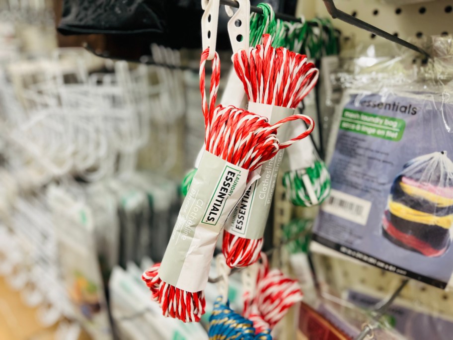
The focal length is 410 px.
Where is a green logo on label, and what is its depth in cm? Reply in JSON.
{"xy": [372, 125], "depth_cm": 45.5}
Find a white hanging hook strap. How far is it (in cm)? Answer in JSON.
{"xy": [224, 276], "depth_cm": 42.7}
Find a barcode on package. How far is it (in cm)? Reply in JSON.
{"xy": [347, 207], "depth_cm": 47.8}
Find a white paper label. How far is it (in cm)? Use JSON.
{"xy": [201, 222], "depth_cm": 35.4}
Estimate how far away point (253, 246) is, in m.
0.389
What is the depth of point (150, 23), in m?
0.448
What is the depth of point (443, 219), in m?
0.411
